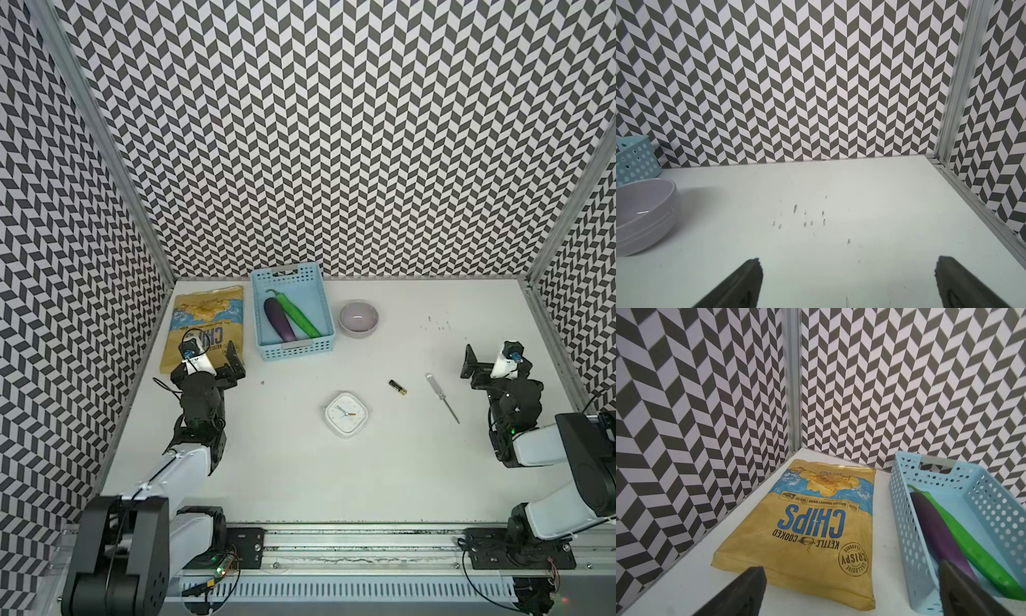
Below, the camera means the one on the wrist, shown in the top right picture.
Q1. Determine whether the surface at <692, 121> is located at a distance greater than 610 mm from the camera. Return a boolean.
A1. false

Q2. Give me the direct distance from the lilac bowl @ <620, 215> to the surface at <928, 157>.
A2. Close to 661 mm.

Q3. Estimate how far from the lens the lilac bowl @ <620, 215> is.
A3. It's about 310 mm away.

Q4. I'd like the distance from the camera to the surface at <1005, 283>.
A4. Roughly 204 mm from the viewpoint.

